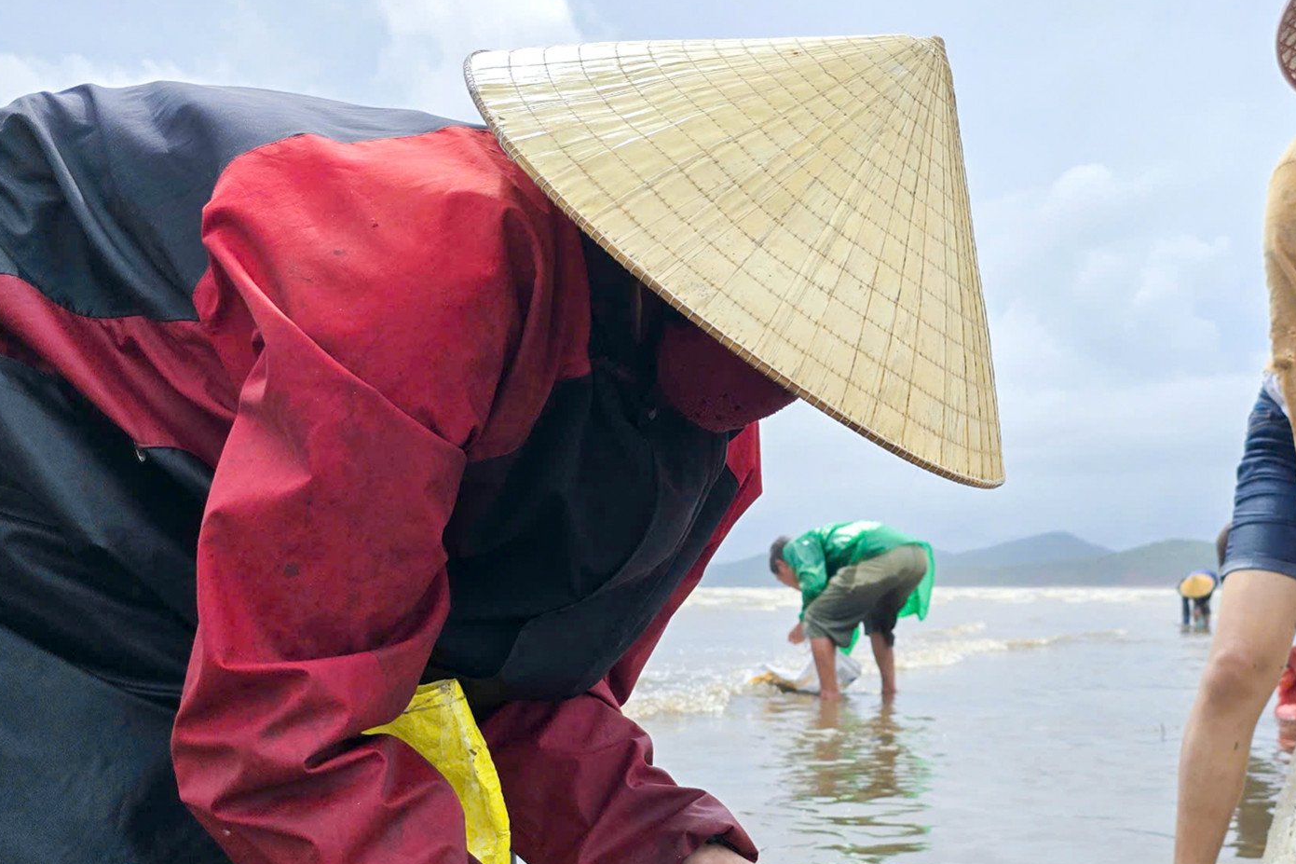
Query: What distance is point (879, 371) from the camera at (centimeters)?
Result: roughly 111 centimeters
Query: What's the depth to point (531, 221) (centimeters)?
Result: roughly 106 centimeters
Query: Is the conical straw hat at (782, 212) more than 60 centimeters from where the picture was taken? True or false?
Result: true
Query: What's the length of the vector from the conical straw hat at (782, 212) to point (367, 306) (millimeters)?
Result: roughly 264 millimeters
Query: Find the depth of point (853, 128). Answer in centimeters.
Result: roughly 117 centimeters
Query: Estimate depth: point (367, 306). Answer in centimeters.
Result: roughly 101 centimeters
